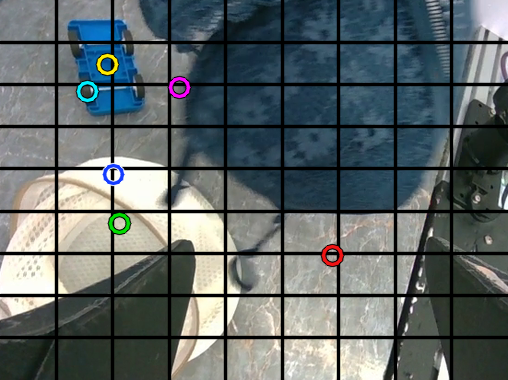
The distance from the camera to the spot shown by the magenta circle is 471 mm.
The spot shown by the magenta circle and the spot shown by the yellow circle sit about 76 mm from each other.
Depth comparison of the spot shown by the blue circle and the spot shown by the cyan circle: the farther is the spot shown by the cyan circle.
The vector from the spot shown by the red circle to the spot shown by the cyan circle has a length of 291 mm.
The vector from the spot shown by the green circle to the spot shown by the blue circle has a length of 84 mm.
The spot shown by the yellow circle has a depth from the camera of 432 mm.
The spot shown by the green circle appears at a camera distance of 385 mm.
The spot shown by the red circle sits 413 mm from the camera.
